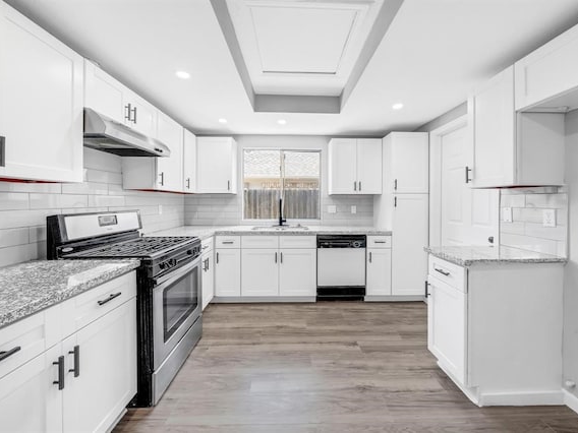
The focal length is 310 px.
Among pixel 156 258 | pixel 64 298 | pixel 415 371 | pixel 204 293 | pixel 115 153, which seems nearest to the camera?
pixel 64 298

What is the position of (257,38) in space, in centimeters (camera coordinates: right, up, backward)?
(-23, 134, -237)

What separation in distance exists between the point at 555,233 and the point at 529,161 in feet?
1.65

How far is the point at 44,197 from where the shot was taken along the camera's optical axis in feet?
6.74

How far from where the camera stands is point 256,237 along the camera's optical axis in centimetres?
386

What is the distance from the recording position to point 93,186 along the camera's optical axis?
8.37 ft

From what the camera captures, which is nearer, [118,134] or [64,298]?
[64,298]

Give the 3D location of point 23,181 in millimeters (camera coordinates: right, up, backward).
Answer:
(-1435, 190, -1758)

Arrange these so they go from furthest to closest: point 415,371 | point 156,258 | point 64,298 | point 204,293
point 204,293 → point 415,371 → point 156,258 → point 64,298

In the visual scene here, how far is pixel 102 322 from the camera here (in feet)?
5.12

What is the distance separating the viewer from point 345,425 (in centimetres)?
176

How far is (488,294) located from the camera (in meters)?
1.92

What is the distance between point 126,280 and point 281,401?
120cm

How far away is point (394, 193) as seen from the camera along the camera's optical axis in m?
3.84

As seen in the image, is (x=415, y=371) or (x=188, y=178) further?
(x=188, y=178)

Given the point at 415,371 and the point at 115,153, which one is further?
the point at 115,153

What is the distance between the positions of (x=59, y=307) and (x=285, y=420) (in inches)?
52.0

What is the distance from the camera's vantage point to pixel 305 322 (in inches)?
129

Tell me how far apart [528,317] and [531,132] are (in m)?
1.16

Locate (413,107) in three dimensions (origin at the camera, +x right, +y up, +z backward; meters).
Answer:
(1.29, 1.13, -3.20)

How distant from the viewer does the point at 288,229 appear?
400 cm

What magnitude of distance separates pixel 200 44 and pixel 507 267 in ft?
7.88

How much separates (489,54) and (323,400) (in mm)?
2528
